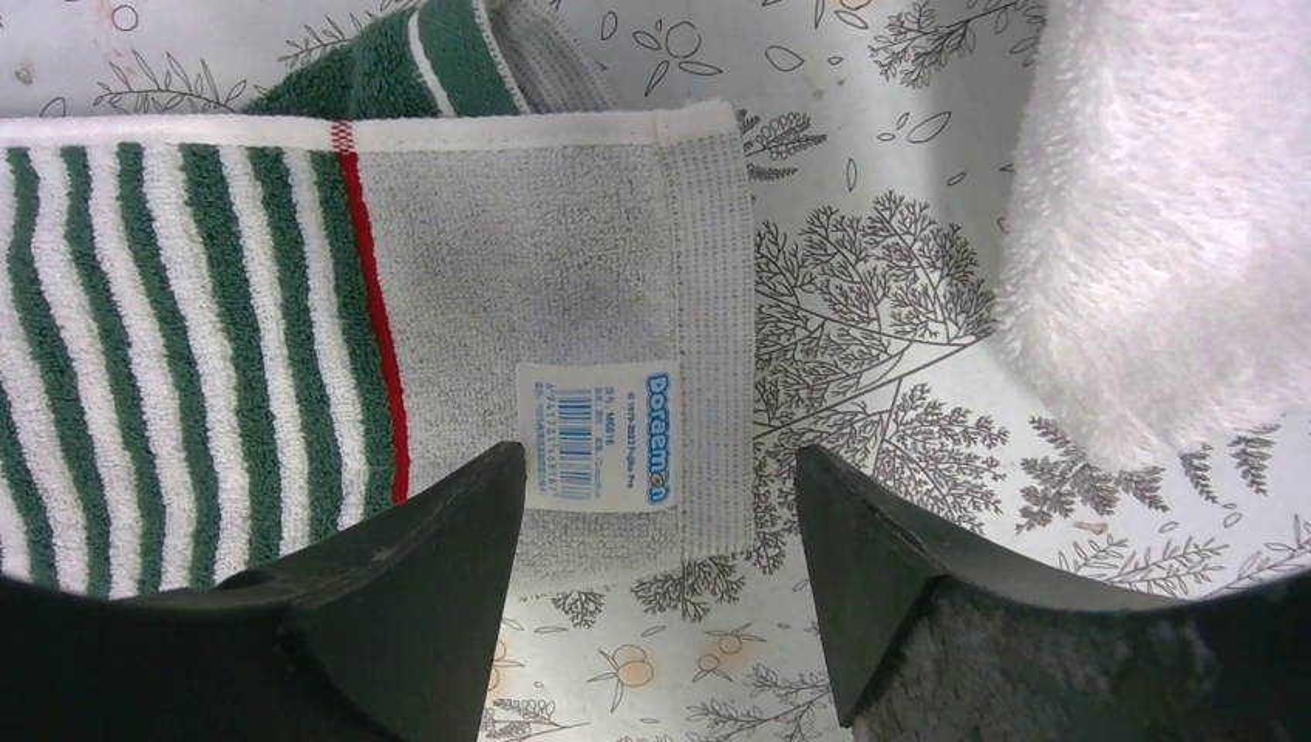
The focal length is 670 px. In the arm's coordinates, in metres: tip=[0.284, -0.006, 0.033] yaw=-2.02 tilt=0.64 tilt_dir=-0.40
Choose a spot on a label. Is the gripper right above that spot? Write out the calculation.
Label: at (595, 432)
Going straight down, the gripper lands at: (660, 432)
Gap right in the picture ≈ -0.016 m
Gap up in the picture ≈ 0.000 m
Picture right, in the arm's axes = (cos(yaw), sin(yaw)) = (cos(-2.02), sin(-2.02)) = (-0.434, -0.901)
Picture up, in the arm's axes = (-sin(yaw), cos(yaw)) = (0.901, -0.434)
Move = gap right × picture right + gap up × picture up = -0.016 × (-0.434, -0.901) + 0.000 × (0.901, -0.434) = (0.007, 0.014) m
Goal = tip + move = (0.284, -0.006) + (0.007, 0.014) = (0.291, 0.008) m
Distance to move = √(0.007² + 0.014²) = 0.016 m
Lined up (within 0.02 m)? 0.016 < 0.02, so yes
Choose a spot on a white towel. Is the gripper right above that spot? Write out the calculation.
White towel: at (1160, 231)
Going straight down, the gripper lands at: (660, 432)
Gap right in the picture ≈ 0.082 m
Gap up in the picture ≈ 0.051 m
Picture right, in the arm's axes = (cos(yaw), sin(yaw)) = (cos(-2.02), sin(-2.02)) = (-0.434, -0.901)
Picture up, in the arm's axes = (-sin(yaw), cos(yaw)) = (0.901, -0.434)
Move = gap right × picture right + gap up × picture up = 0.082 × (-0.434, -0.901) + 0.051 × (0.901, -0.434) = (0.010, -0.096) m
Goal = tip + move = (0.284, -0.006) + (0.010, -0.096) = (0.294, -0.102) m
Distance to move = √(0.010² + (-0.096)²) = 0.097 m
Lined up (within 0.02 m)? 0.097 ≥ 0.02, so no
